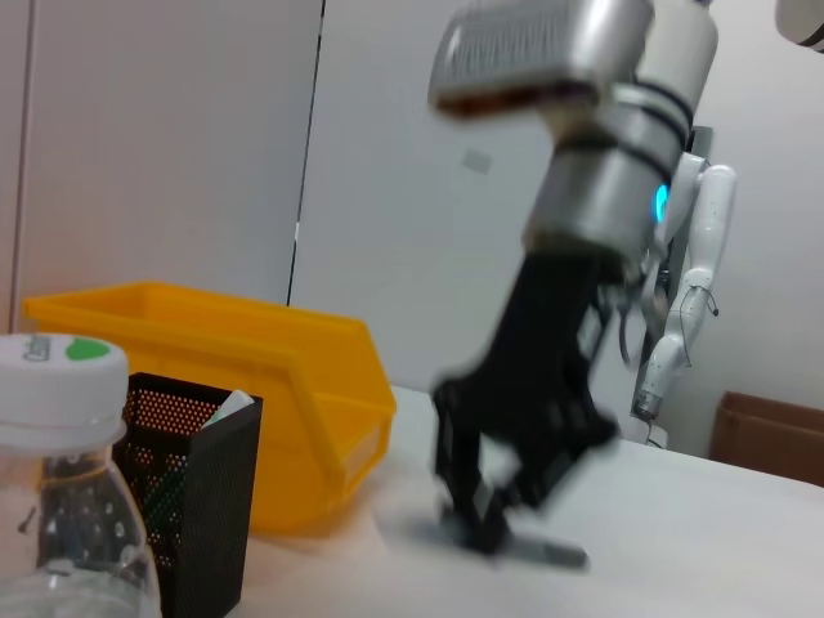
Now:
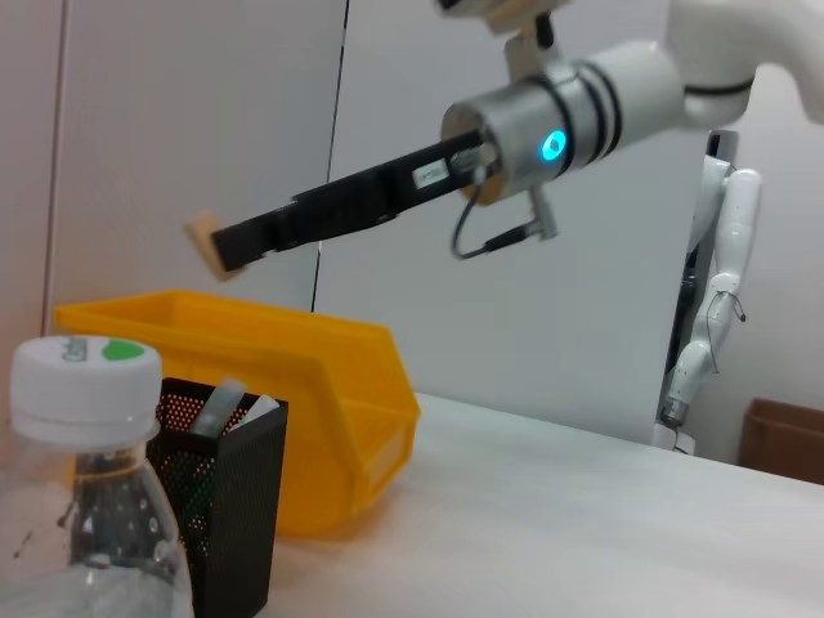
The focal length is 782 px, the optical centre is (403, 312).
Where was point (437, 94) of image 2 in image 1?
[415, 86]
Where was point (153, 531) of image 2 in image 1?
[119, 535]
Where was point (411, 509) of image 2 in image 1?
[386, 504]
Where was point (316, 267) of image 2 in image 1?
[291, 258]
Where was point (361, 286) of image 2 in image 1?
[337, 279]
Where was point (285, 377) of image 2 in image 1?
[259, 372]
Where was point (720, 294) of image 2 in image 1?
[693, 288]
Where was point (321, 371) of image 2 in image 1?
[296, 366]
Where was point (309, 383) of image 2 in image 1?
[284, 378]
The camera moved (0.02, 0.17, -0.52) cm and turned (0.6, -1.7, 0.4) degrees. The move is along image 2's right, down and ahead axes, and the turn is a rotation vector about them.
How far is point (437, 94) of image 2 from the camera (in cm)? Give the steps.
Match in image 1: (415, 86)
Lens distortion: small
With the camera's turn undone = (415, 86) rotated by (-0.6, 1.7, -0.4) degrees = (437, 94)
Disparity in x = 437 − 437 = 0 px, too small to triangulate
Estimated depth ≈ 84.9 cm
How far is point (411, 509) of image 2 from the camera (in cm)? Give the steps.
Match in image 1: (386, 504)
Lens distortion: small
With the camera's turn undone = (386, 504) rotated by (-0.6, 1.7, -0.4) degrees = (411, 513)
Disparity in y = 513 − 509 = 4 px, too small to triangulate
Estimated depth ≈ 56.0 cm
